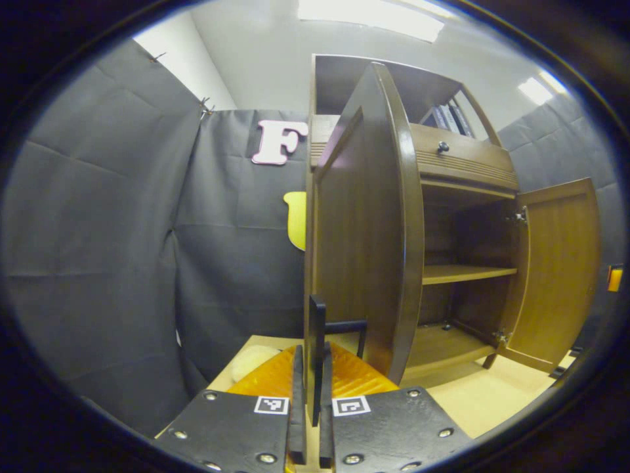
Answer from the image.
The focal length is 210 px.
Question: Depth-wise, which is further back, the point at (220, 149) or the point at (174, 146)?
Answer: the point at (220, 149)

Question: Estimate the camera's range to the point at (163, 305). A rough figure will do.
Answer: ~69 cm

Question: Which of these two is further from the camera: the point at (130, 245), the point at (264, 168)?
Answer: the point at (264, 168)

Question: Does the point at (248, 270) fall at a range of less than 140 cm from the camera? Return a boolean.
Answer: true

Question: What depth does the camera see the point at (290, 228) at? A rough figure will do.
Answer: ~107 cm

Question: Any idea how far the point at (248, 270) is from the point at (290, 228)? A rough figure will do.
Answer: ~32 cm

